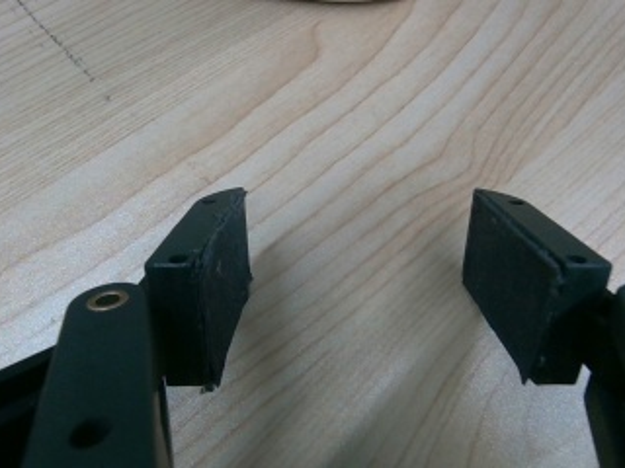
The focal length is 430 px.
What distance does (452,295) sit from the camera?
10.5 centimetres

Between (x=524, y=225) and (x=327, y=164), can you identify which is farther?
(x=327, y=164)

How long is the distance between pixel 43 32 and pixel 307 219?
0.118 meters

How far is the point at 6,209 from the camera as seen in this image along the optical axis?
119 millimetres

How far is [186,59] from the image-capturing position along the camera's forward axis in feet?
0.469

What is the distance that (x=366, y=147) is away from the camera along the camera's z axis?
0.412ft

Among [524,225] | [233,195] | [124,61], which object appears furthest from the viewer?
[124,61]

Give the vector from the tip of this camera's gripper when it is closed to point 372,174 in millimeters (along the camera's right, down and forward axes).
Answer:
(3, -19, 10)

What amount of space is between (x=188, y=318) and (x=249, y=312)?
0.034 m

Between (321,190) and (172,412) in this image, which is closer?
(172,412)

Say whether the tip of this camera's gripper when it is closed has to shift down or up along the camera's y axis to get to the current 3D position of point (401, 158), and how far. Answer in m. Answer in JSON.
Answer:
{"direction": "up", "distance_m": 0.024}

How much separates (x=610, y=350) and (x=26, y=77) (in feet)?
0.566

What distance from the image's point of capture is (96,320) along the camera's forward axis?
0.213ft

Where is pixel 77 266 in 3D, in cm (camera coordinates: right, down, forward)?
(-6.0, 0.8, 11.1)

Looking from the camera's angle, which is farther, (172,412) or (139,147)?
(139,147)

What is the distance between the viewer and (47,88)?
0.138 meters

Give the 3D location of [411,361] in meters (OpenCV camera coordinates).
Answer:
(0.023, 0.030, 0.098)

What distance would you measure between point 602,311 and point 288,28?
0.131 metres

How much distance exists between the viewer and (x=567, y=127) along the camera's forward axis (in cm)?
12.7

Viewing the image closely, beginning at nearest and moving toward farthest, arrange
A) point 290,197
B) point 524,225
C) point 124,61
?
point 524,225 → point 290,197 → point 124,61

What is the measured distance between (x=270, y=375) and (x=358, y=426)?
0.074ft

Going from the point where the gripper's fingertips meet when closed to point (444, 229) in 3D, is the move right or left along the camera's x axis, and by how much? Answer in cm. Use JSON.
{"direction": "right", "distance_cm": 2.1}

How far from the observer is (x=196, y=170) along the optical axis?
12.3 centimetres

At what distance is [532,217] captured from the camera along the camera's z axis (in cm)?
7.7

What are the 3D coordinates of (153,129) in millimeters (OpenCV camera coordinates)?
(-48, -32, 130)

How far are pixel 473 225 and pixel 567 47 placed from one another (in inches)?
3.82

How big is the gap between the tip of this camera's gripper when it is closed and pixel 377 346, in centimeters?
2.7
